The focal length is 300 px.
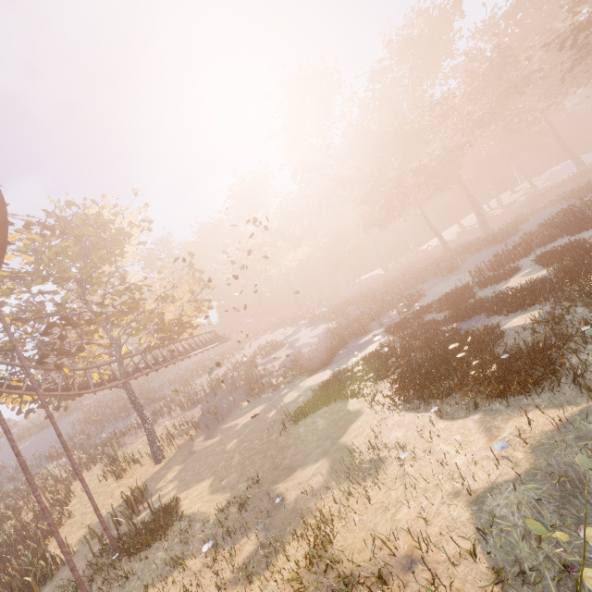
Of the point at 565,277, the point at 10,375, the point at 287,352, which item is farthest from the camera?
the point at 287,352

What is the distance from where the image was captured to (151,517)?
12.9m

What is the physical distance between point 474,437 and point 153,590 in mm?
9892

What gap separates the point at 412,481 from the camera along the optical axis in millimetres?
6672

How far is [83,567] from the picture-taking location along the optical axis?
39.5 feet

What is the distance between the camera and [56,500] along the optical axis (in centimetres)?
2078

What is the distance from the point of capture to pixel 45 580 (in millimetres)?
13086

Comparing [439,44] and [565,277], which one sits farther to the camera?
[439,44]

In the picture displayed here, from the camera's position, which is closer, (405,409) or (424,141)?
(405,409)

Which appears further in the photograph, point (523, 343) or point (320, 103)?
point (320, 103)

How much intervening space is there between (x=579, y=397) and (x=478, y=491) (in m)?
2.98

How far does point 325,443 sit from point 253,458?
163 inches

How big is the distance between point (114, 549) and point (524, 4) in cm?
7469

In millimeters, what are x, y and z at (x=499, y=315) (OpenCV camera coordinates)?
(9030, 884, 13164)

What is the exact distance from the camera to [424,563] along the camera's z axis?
4.70m

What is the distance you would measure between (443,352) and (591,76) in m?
58.2

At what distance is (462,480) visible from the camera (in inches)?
229

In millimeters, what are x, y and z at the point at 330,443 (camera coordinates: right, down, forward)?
(1295, 5506, 11047)

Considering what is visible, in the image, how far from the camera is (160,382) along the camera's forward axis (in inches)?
2041

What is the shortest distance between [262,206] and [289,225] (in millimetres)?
6690

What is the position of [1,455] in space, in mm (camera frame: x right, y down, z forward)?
(-42363, 22944, 42562)

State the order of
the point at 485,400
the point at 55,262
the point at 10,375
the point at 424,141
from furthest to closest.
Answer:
the point at 424,141 → the point at 10,375 → the point at 55,262 → the point at 485,400

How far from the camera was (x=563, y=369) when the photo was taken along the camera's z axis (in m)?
7.05
